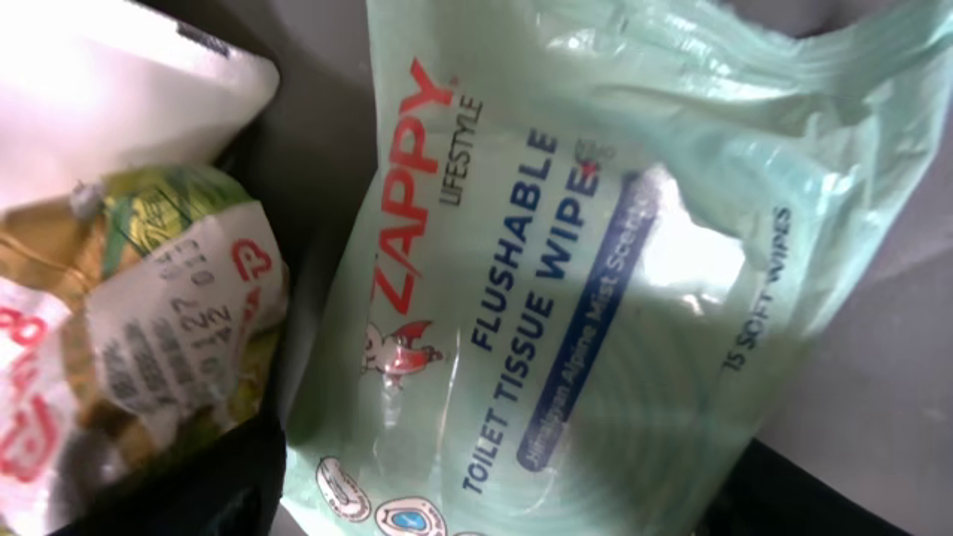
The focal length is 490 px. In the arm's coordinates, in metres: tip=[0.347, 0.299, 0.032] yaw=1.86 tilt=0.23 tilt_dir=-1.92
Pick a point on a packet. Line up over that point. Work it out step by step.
Packet: pixel (143, 291)
Spot straight below the gripper: (473, 440)
Gap right in the image ~ -0.037 m
Gap up in the image ~ 0.040 m
Image right, in the arm's axes = (cos(yaw), sin(yaw)) = (cos(1.86), sin(1.86)) = (-0.285, 0.958)
Image up, in the arm's axes = (-sin(yaw), cos(yaw)) = (-0.958, -0.285)
Move = gap right * image right + gap up * image up = -0.037 * (-0.285, 0.958) + 0.040 * (-0.958, -0.285) = (-0.028, -0.047) m
Goal = tip + move = (0.347, 0.299) + (-0.028, -0.047) = (0.319, 0.252) m
Length of the move = sqrt((-0.028)**2 + (-0.047)**2) = 0.055 m
Lined up to begin with (within 0.02 m)? 0.055 >= 0.02, so no
